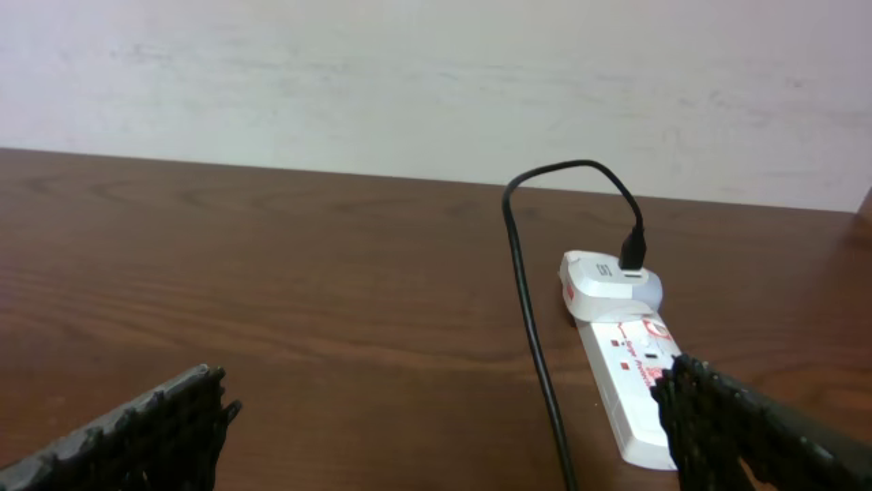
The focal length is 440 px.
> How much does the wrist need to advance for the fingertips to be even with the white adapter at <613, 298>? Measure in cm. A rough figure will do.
The remaining forward travel before the fingers are even with the white adapter at <613, 298> is 21 cm.
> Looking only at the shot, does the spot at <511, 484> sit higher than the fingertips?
No.
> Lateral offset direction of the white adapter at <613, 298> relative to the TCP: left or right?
With respect to the fingers, the white adapter at <613, 298> is located on the right.
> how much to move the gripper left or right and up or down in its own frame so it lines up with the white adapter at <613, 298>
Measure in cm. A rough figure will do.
Aligning the claw with the white adapter at <613, 298> in the gripper's own frame takes 13 cm right and 10 cm down.
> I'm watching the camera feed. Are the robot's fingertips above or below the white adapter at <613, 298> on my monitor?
In the picture, the robot's fingertips are below the white adapter at <613, 298>.
